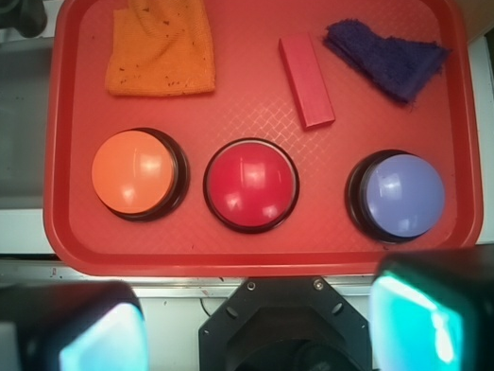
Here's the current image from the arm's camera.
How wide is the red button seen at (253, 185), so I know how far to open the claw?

3.1 inches

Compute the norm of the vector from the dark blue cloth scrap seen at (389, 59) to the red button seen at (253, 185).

7.0 inches

